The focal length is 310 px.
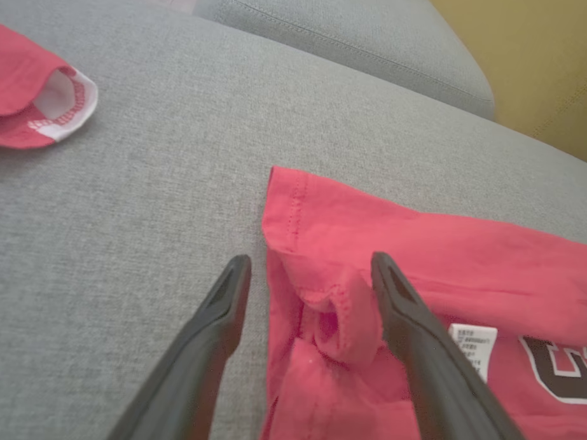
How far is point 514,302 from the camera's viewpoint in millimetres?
137

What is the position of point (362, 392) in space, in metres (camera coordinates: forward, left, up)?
(0.099, -0.023, -0.058)

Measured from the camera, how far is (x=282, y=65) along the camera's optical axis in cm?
26.8

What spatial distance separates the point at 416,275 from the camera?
0.140 m

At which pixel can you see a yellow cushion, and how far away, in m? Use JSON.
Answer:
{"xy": [569, 56], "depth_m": 0.511}

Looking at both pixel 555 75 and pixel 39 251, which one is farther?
pixel 555 75

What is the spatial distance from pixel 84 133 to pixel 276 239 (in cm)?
10.9

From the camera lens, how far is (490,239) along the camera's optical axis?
0.168m

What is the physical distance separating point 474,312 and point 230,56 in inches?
9.58

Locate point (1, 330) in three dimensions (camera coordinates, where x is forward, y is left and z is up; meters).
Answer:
(0.099, 0.094, -0.036)

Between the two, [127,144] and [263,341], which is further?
[127,144]

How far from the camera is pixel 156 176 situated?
0.151m

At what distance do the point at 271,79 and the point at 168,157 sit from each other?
121 mm

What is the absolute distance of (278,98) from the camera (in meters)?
0.225

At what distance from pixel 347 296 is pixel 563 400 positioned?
5.45 inches

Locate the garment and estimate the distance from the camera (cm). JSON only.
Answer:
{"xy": [474, 261], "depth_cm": 15.5}

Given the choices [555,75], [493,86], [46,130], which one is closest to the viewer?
[46,130]

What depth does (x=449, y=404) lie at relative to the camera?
57 millimetres

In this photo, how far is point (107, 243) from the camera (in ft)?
0.409
